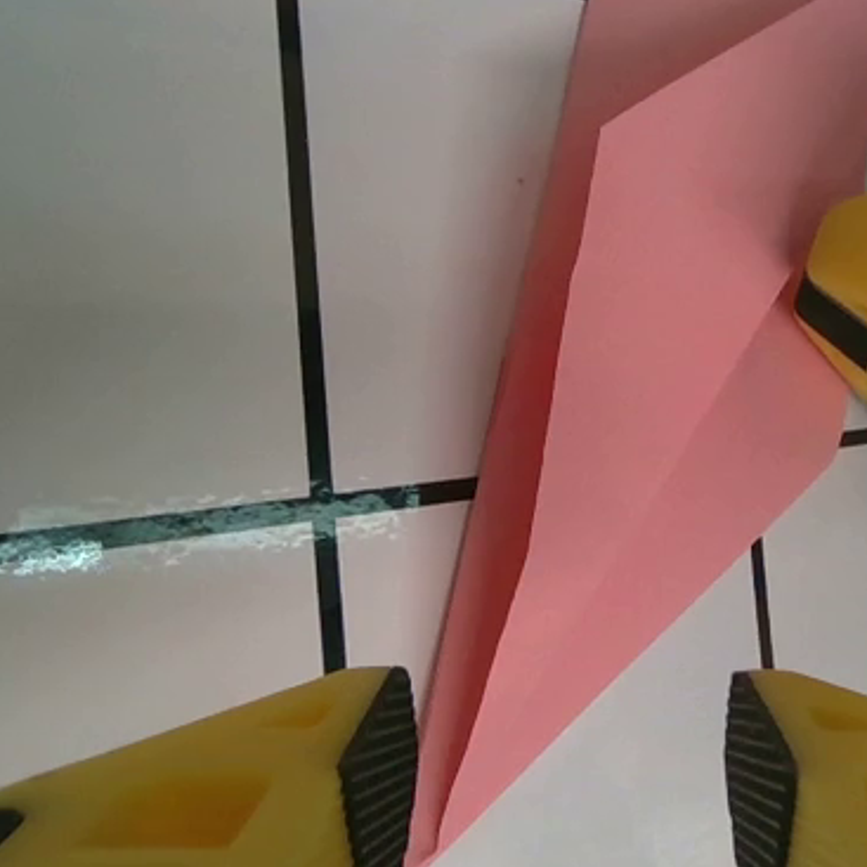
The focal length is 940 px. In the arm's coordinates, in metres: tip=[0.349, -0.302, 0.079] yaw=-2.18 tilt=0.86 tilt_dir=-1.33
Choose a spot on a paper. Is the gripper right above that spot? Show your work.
Paper: at (669, 407)
Spot straight below the gripper: (305, 636)
Error right in the picture ~ 0.076 m
Error up in the picture ~ 0.041 m
Picture right, in the arm's axes = (cos(yaw), sin(yaw)) = (cos(-2.18), sin(-2.18)) = (-0.572, -0.820)
Picture up, in the arm's axes = (-sin(yaw), cos(yaw)) = (0.820, -0.572)
Move = error right * picture right + error up * picture up = 0.076 * (-0.572, -0.820) + 0.041 * (0.820, -0.572) = (-0.010, -0.086) m
Target = tip + move = (0.349, -0.302) + (-0.010, -0.086) = (0.339, -0.388) m
Distance to move = sqrt((-0.010)**2 + (-0.086)**2) = 0.087 m
Lined up (within 0.02 m)? 0.087 >= 0.02, so no
